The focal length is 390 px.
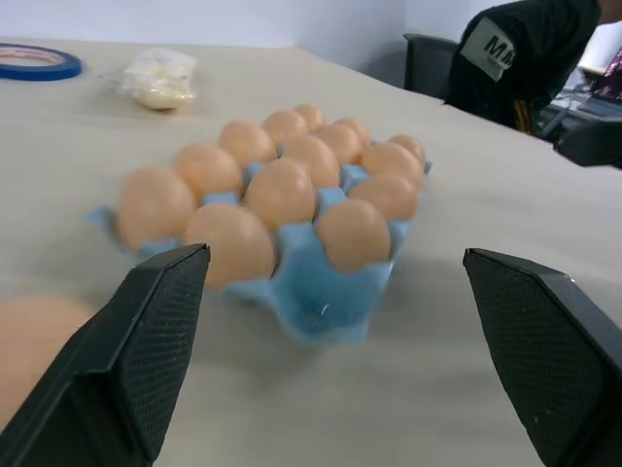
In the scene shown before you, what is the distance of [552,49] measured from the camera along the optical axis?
3.037 feet

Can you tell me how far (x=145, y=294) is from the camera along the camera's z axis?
69 mm

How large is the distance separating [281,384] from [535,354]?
0.360ft

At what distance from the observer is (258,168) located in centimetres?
24.3

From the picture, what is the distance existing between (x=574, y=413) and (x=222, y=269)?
0.419 feet

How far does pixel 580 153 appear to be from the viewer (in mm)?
207

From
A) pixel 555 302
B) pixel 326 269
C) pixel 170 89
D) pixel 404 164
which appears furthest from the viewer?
pixel 170 89

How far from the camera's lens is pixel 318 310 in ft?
0.590

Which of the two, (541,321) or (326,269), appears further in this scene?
(326,269)

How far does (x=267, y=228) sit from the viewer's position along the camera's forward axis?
19.9 cm

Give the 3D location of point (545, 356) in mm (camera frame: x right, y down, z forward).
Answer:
(43, 22, 69)

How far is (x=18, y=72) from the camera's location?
408mm

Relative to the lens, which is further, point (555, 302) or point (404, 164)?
point (404, 164)

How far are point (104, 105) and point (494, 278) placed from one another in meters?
0.418

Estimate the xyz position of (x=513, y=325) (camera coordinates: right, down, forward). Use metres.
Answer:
(0.043, 0.019, 0.080)

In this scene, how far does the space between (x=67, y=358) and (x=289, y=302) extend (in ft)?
0.394

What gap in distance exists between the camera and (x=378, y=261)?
0.195 m

